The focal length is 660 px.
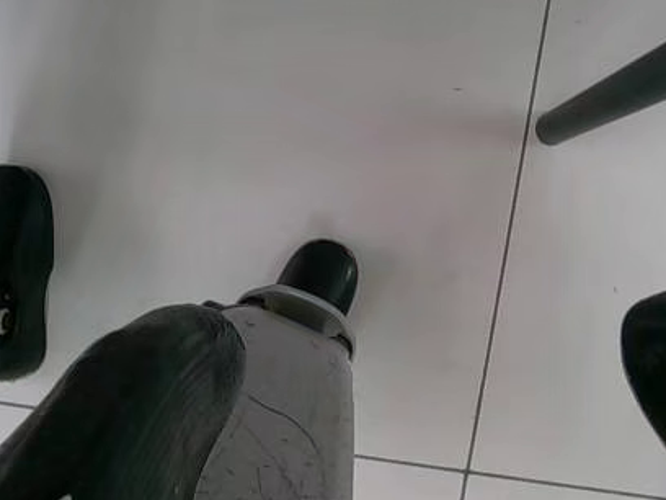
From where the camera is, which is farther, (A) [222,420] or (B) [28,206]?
(B) [28,206]

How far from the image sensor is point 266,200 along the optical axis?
609 mm

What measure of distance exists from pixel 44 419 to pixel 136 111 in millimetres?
582

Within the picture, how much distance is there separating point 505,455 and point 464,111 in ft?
1.07

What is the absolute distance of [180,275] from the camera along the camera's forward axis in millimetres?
613

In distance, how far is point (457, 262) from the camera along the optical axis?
23.87 inches

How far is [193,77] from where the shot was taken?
61.0cm

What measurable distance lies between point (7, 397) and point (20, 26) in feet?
1.12

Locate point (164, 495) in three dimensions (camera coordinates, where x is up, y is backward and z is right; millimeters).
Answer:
(-28, -76, -19)

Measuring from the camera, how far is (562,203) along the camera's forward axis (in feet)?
1.98

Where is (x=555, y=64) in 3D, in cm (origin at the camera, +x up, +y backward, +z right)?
(17.1, -59.4, 20.5)

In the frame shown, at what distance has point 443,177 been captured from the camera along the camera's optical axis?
60.4 cm

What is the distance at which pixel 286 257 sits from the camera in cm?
60.8

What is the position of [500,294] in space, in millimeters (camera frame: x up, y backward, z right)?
(-41, -607, 157)

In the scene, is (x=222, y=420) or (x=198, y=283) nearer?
(x=222, y=420)

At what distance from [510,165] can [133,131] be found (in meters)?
0.35

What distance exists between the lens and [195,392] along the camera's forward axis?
0.277ft

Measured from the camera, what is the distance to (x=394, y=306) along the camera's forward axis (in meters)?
0.61

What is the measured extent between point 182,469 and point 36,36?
624 mm

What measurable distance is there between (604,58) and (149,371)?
0.61 meters

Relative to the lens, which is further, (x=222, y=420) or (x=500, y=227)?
(x=500, y=227)
